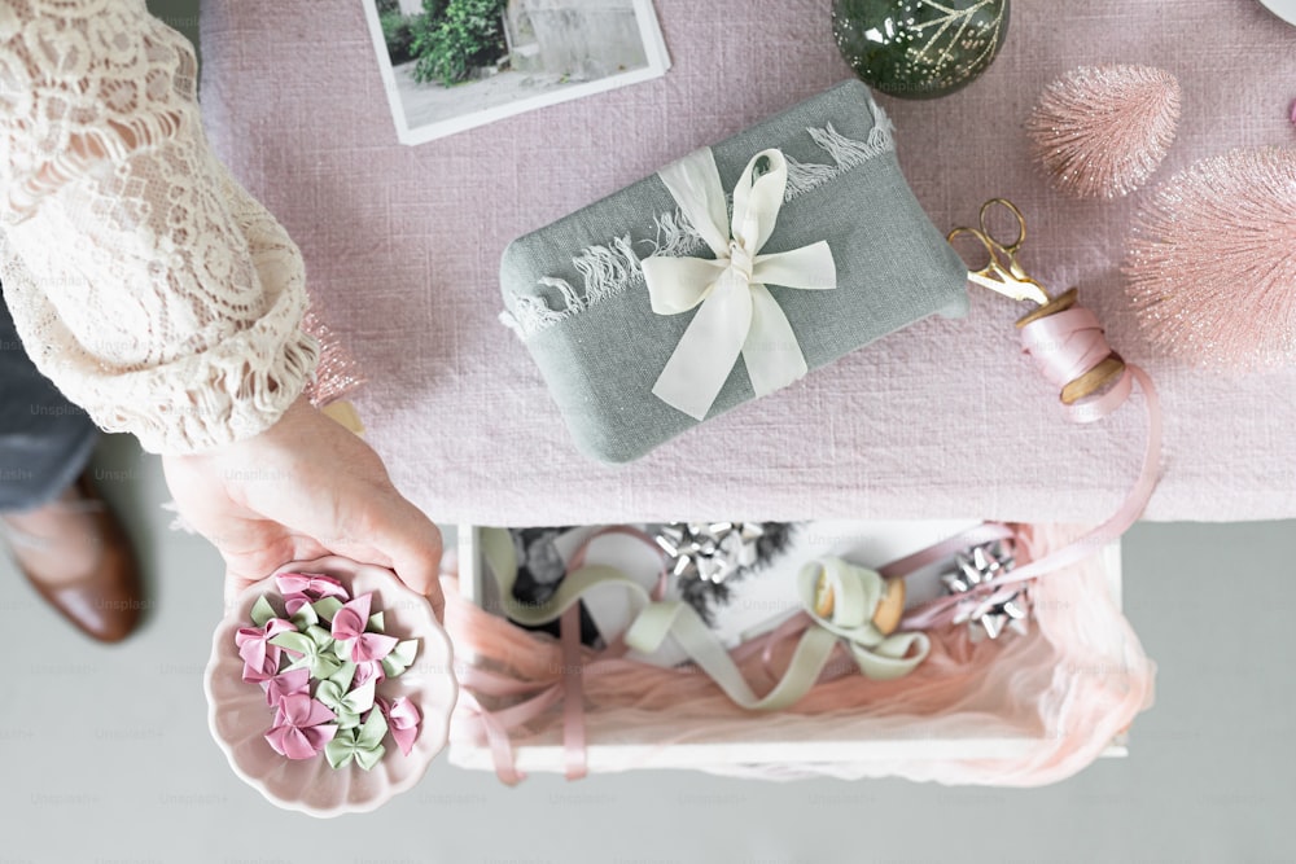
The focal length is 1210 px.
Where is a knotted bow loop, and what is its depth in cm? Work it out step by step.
Pixel: (731, 283)
Edge pixels: (703, 417), (757, 153)
Apparent size = sqrt((757 - 703)^2 + (417 - 153)^2) = 269 px
Actual size: about 12.3 cm
Depth = focal length * actual size / apparent size = 1210 * 12.3 / 269 = 55.3 cm
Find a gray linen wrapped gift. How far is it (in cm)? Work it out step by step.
Pixel: (660, 224)
Edge pixels: (535, 360), (909, 193)
Apparent size = sqrt((909 - 535)^2 + (360 - 193)^2) = 410 px
Actual size: about 18.8 cm
Depth = focal length * actual size / apparent size = 1210 * 18.8 / 410 = 55.5 cm
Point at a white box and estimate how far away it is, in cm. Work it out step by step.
Pixel: (754, 749)
Edge pixels: (454, 744), (1117, 604)
Apparent size = sqrt((1117 - 454)^2 + (744 - 604)^2) = 678 px
Actual size: about 35.9 cm
Depth = focal length * actual size / apparent size = 1210 * 35.9 / 678 = 64.1 cm
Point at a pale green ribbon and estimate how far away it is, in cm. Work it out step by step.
Pixel: (710, 649)
Edge pixels: (500, 587), (924, 653)
Apparent size = sqrt((924 - 500)^2 + (653 - 587)^2) = 429 px
Actual size: about 24.3 cm
Depth = focal length * actual size / apparent size = 1210 * 24.3 / 429 = 68.5 cm
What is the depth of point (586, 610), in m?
0.710
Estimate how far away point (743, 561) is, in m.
0.702
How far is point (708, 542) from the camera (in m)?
0.690
